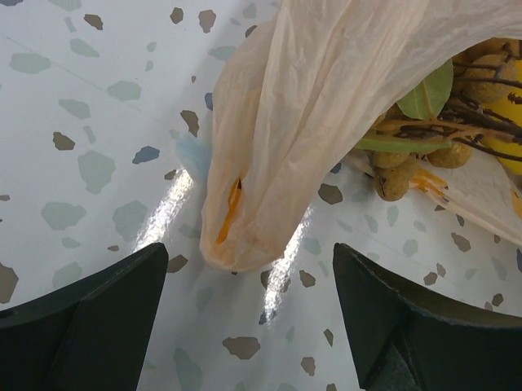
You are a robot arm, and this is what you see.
Are my fingertips within 3 cm of the bag at <326, 90>? (yes/no)
no

